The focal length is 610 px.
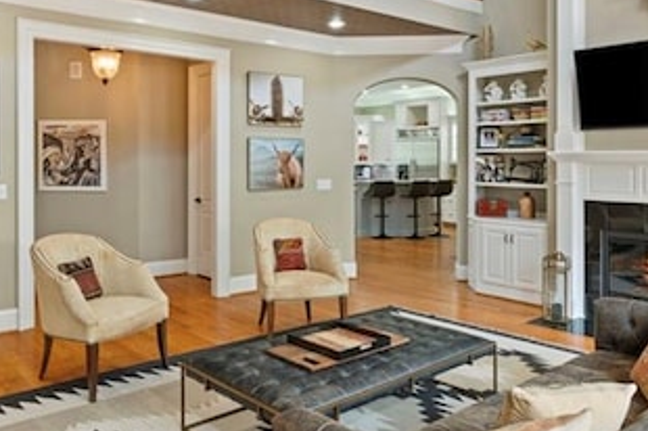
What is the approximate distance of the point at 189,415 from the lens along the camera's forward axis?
11.0 ft

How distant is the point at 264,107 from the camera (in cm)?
627

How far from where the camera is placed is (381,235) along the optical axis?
10.7 meters

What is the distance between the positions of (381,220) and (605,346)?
7.36 m

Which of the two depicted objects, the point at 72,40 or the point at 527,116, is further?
the point at 527,116

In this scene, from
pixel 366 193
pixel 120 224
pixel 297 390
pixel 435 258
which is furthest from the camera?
pixel 366 193

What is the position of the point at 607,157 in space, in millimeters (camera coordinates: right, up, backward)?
(2348, 503, -5210)

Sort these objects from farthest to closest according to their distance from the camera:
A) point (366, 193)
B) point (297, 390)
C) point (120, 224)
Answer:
point (366, 193) → point (120, 224) → point (297, 390)

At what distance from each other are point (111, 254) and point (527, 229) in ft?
12.9

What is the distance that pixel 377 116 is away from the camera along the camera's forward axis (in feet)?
44.3

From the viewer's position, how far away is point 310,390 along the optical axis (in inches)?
105

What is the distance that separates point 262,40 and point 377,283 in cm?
294

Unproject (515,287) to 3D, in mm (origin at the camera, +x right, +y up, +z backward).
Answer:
(1855, -677, -6174)

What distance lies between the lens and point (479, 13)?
6.61 m

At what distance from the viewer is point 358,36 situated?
22.1 ft

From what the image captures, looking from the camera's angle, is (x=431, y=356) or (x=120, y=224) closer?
(x=431, y=356)

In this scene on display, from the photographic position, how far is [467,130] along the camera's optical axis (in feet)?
22.6

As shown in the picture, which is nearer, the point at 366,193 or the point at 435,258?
the point at 435,258

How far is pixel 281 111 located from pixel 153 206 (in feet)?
6.44

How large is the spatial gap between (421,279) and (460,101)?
211 centimetres

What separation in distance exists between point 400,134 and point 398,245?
419 centimetres

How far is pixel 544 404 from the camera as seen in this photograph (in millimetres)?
1733

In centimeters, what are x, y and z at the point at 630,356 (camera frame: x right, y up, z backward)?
(151, -69, -321)
